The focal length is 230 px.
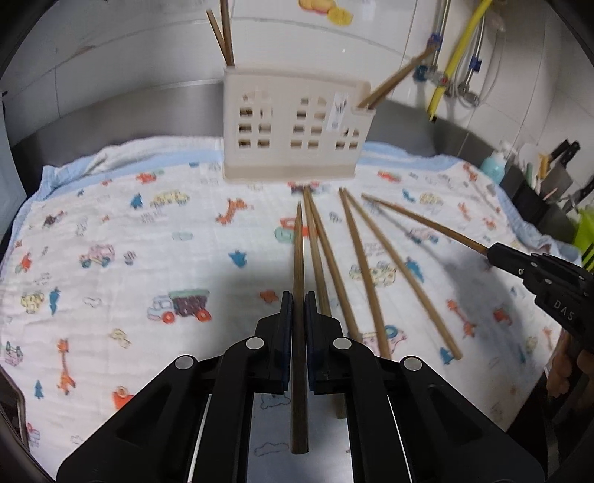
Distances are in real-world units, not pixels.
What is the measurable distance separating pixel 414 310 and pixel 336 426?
0.12 meters

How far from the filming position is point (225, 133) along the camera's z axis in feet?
0.76

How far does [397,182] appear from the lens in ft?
1.15

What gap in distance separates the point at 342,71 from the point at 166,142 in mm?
326

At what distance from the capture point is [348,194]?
28.8 centimetres

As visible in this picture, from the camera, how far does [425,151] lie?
490 millimetres

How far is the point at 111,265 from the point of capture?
0.532ft

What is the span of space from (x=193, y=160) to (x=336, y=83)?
222 mm

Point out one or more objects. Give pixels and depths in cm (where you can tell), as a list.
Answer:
- brown chopstick (297, 260): 20.1 cm
- beige utensil holder (293, 126): 23.9 cm
- yellow hose (460, 55)
- block (560, 174)

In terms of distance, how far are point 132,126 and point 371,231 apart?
15.12 inches

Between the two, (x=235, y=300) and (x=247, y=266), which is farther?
(x=247, y=266)

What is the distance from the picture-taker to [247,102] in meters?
0.20

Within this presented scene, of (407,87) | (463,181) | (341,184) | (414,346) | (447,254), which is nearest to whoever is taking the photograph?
(414,346)

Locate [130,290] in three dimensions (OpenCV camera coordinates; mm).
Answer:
(-143, 42, 152)

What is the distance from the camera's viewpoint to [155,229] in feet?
0.66

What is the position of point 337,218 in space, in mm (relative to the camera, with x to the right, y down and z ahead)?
(43, -25, 255)

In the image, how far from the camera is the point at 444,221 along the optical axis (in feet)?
0.97

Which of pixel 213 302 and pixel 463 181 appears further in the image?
pixel 463 181
